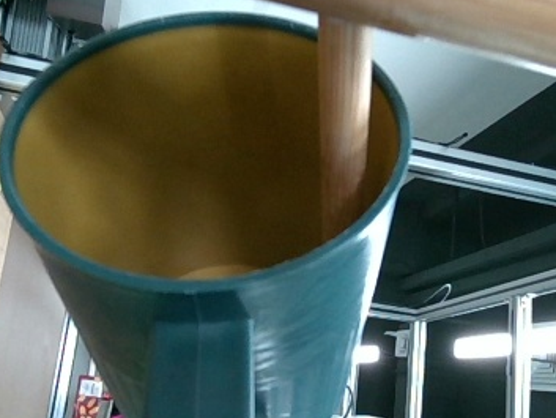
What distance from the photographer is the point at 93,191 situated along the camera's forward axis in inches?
5.81

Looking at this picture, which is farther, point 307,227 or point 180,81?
point 307,227

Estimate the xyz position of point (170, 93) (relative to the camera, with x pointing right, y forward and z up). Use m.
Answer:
(-0.027, 0.153, 0.028)

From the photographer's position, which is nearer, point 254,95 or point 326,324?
point 326,324

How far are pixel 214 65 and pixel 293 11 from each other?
293 mm

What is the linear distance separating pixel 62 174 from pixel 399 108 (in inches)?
2.86

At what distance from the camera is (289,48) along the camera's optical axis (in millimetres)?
148

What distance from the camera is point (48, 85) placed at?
0.127 metres

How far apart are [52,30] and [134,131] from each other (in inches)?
29.96

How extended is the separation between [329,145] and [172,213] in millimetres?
68

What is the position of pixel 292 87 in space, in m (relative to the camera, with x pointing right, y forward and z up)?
(0.003, 0.154, 0.029)

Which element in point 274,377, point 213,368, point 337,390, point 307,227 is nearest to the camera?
point 213,368

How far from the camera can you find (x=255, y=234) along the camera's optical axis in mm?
188

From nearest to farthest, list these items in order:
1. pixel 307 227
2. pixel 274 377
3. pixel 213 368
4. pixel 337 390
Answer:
pixel 213 368 < pixel 274 377 < pixel 337 390 < pixel 307 227

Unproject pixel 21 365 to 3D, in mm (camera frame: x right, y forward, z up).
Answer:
(-536, 1231, -325)

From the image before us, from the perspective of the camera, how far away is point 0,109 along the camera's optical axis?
79.1 centimetres

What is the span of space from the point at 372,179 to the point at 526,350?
1.452 meters

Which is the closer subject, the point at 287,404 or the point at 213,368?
the point at 213,368

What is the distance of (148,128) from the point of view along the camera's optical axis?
156 millimetres

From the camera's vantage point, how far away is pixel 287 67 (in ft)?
0.494

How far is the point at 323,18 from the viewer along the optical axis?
0.106 meters

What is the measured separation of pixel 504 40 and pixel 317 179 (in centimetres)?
7.3

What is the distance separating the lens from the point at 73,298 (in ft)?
0.352
